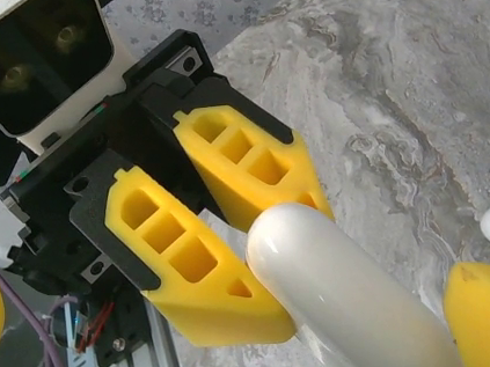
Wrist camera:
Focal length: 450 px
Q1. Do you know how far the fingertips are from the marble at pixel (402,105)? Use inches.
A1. 16.8

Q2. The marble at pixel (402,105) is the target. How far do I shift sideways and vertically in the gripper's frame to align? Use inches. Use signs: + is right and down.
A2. (7.5, 4.9)

